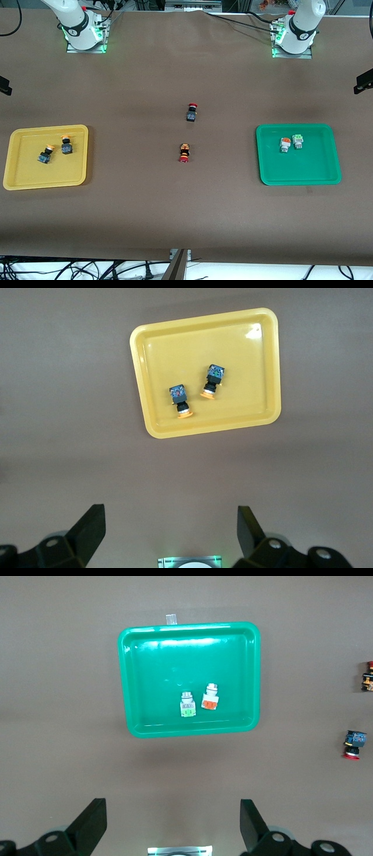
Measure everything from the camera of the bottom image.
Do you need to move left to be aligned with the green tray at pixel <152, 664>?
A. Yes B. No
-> A
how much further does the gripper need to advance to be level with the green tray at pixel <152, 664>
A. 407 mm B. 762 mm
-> A
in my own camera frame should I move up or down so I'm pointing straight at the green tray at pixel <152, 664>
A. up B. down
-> A
